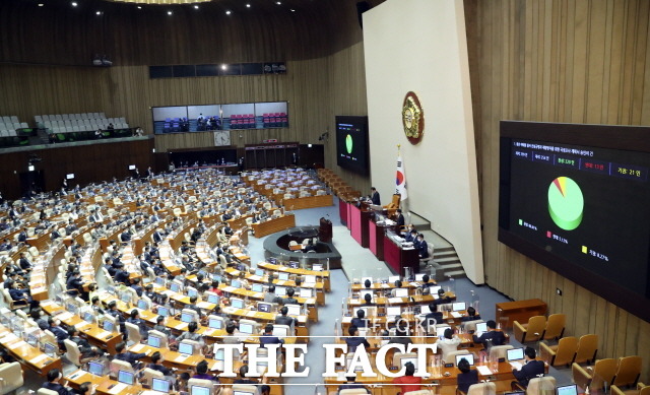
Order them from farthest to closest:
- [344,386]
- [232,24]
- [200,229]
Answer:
[232,24] > [200,229] > [344,386]

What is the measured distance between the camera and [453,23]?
15.5 m

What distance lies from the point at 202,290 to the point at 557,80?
10.2 metres

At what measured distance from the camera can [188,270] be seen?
16.2 metres

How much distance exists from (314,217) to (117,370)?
1643 centimetres

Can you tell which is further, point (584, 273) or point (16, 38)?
point (16, 38)

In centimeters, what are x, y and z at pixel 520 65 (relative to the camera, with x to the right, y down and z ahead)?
(479, -324, 1338)

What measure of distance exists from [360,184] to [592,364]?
1872cm

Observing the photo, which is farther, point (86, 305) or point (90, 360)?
point (86, 305)

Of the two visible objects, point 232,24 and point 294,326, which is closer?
point 294,326

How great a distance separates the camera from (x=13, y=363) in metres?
10.2

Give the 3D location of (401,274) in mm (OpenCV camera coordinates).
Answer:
(2287, 2303, 16281)

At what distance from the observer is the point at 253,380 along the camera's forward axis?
10023 millimetres

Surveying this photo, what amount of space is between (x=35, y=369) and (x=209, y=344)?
335cm

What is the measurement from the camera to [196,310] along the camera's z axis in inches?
495

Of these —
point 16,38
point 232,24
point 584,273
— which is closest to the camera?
point 584,273

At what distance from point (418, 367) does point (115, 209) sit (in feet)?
62.0

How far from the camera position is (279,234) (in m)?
21.2

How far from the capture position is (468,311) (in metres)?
12.3

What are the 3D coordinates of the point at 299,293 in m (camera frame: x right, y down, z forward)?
(-0.68, 2.54, 14.36)

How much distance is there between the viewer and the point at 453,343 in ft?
34.2

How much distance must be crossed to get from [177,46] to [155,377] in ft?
106

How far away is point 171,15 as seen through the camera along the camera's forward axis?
1448 inches
